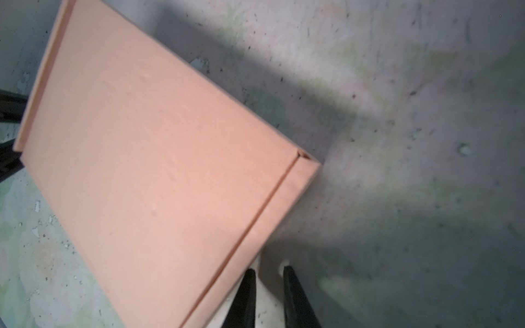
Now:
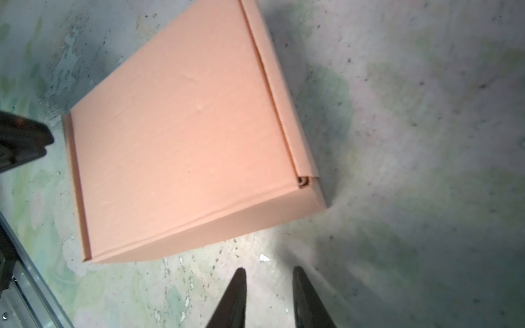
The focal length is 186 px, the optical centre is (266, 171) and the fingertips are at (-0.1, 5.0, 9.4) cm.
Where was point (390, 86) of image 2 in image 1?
[324, 102]
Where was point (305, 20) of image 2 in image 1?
[236, 42]
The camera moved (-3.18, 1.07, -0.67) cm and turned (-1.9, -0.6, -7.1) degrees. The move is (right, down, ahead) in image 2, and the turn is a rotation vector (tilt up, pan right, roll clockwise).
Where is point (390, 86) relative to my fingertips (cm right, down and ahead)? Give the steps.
Same point in image 1: (324, 102)
Lens distortion: small
Without the rotation = (324, 102) rotated by (1.9, 0.6, 7.1) degrees = (335, 103)
Shift in x = 335 - 390 = -55 px
Pixels from centre = 335 - 266 = 69 px
Depth = (focal length * move right - pixels from centre * move ahead) / shift = (186 * (-3.18) - 69 * (-0.67)) / (-55) = (-591.48 - (-46.23)) / (-55) = -545.25 / (-55) = 9.9 cm
Right of the camera: about 6.6 cm
Down from the camera: about -4.3 cm
From the fingertips = (right, down, depth) - fingertips = (6.6, -4.3, 9.9) - (-0.1, 5.0, 9.4) = (6.7, -9.3, 0.5) cm
Between the fingers? no
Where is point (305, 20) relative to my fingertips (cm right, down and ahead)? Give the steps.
Same point in image 1: (236, 42)
Lens distortion: small
Without the rotation = (236, 42) rotated by (1.9, 0.6, 7.1) degrees = (254, 30)
Shift in x = 254 - 305 = -51 px
Pixels from centre = 254 - 266 = -12 px
Depth = (focal length * move right - pixels from centre * move ahead) / shift = (186 * (-3.18) - (-12) * (-0.67)) / (-51) = (-591.48 - 8.04) / (-51) = -599.52 / (-51) = 11.8 cm
Right of the camera: about 2.5 cm
Down from the camera: about -9.1 cm
From the fingertips = (right, down, depth) - fingertips = (2.5, -9.1, 11.8) - (-0.1, 5.0, 9.4) = (2.6, -14.1, 2.4) cm
Between the fingers? no
